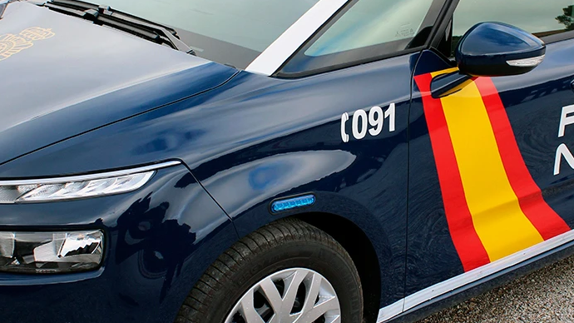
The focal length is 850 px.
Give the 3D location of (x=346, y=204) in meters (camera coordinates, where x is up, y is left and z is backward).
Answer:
(-0.12, -0.17, -2.39)

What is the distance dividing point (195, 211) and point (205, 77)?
1.44 ft

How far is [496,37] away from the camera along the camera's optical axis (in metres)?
2.56

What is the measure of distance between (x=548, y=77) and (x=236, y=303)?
1.39m

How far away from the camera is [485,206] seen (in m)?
2.82

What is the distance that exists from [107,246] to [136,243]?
68mm

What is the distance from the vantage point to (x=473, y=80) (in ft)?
8.77

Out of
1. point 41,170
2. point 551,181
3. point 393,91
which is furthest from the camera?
point 551,181

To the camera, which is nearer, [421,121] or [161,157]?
[161,157]

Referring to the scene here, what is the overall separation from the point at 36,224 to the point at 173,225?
1.04 ft

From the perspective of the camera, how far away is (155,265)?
207cm

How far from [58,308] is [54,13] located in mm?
1327

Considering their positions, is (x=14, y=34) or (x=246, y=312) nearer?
(x=246, y=312)

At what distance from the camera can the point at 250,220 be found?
85.8 inches

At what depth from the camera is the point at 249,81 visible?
2.34m

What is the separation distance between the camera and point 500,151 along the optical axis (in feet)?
9.16

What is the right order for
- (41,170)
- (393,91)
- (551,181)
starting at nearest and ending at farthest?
(41,170)
(393,91)
(551,181)

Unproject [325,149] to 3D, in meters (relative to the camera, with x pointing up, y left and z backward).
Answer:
(0.03, -0.11, -2.35)

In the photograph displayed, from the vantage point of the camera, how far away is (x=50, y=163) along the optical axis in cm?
206

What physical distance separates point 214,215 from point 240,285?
0.22 meters

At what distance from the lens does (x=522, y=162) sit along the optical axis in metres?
2.88

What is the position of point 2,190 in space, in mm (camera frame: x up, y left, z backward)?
(-68, 681, -2042)
